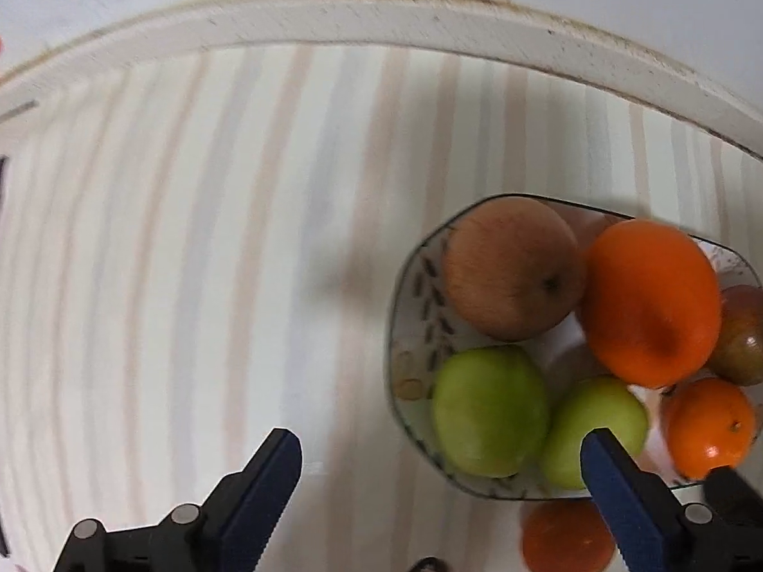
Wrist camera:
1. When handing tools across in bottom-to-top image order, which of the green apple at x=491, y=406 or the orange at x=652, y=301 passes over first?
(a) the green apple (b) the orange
a
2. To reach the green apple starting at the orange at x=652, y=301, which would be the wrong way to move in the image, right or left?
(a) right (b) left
a
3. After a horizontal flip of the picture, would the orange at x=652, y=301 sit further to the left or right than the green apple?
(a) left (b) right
a
